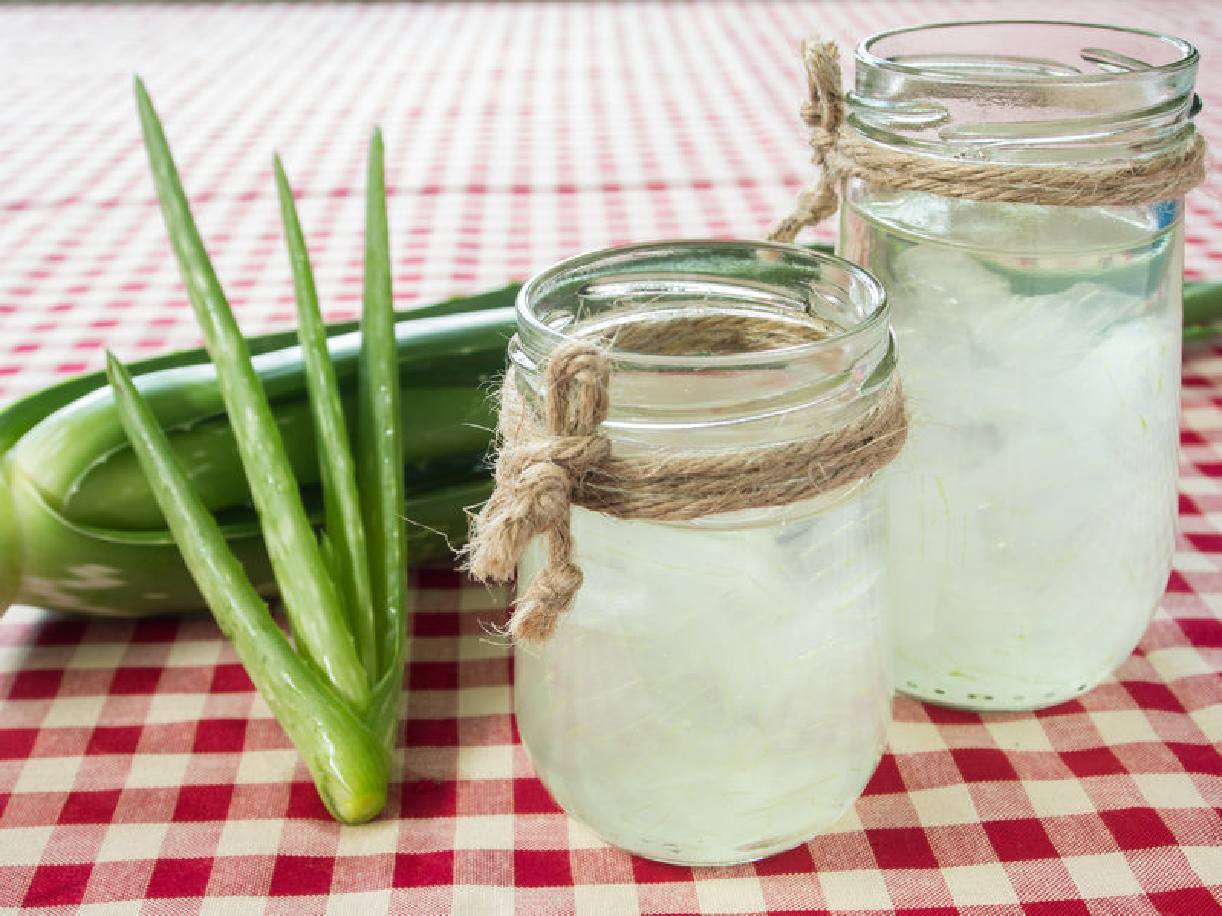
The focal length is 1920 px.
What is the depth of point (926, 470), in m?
0.391
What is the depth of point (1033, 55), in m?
0.405
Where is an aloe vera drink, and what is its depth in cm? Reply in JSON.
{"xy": [725, 594], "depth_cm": 34.5}
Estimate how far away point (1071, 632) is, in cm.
40.1
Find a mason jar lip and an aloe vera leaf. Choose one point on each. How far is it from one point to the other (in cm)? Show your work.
Mason jar lip: at (713, 360), depth ~ 32.4 cm
Aloe vera leaf: at (256, 442), depth ~ 43.1 cm
Difference across the image ~ 9.8 cm
Depth difference = 43.1 - 32.4 = 10.7 cm
Total distance = sqrt(difference across the image**2 + depth difference**2) = sqrt(9.8**2 + 10.7**2) = 14.5 cm
